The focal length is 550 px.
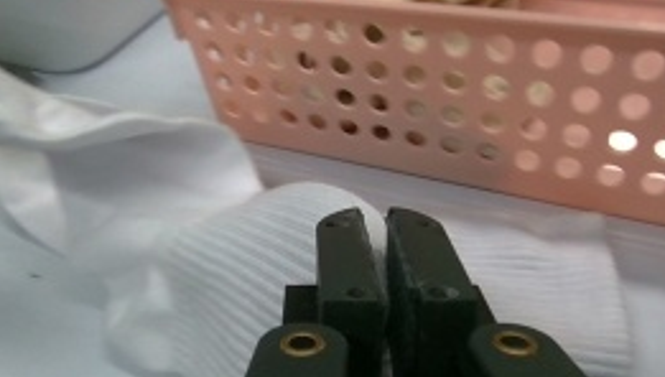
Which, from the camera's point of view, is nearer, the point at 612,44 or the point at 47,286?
the point at 612,44

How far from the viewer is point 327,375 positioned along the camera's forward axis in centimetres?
6.4

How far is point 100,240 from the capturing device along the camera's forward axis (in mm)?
204

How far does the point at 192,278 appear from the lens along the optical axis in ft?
0.54

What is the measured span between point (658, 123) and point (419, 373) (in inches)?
5.96

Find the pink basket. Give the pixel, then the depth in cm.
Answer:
[556,87], 19.1 cm

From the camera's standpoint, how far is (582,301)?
19.2cm

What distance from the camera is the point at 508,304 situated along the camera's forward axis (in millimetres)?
196

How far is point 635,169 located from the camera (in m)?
0.20

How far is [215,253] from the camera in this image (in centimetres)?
15.8

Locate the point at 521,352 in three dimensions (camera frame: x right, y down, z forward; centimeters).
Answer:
(2.4, 2.1, 6.8)

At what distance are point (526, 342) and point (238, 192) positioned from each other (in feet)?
0.51

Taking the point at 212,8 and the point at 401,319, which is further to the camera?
the point at 212,8

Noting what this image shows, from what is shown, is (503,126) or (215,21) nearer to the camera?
(503,126)

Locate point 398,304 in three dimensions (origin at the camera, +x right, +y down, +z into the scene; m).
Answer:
(0.011, 0.019, 0.087)

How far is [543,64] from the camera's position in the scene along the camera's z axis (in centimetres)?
18.6

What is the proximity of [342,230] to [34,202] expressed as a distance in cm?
19.7
